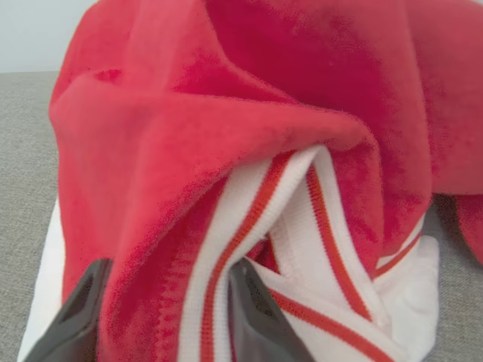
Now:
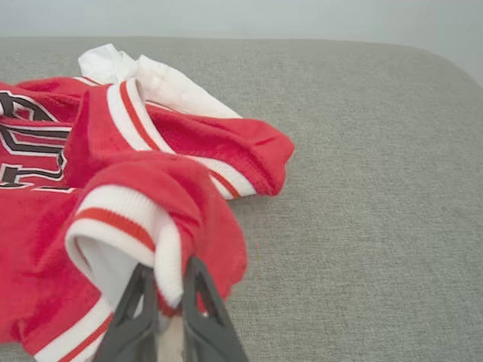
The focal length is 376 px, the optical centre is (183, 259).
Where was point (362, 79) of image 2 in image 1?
out of view
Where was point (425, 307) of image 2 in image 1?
out of view
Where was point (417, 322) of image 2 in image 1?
out of view
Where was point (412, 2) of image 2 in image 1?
out of view
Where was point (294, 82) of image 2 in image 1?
out of view
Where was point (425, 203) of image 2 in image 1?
out of view
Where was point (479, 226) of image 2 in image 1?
out of view
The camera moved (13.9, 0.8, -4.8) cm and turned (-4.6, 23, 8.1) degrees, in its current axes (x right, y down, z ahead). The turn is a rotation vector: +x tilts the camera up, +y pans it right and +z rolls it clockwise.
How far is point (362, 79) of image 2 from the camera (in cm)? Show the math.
In image 1: out of view, so can't triangulate
Estimated depth ~ 33.7 cm
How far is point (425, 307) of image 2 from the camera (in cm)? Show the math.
In image 1: out of view, so can't triangulate
Estimated depth ~ 20.6 cm
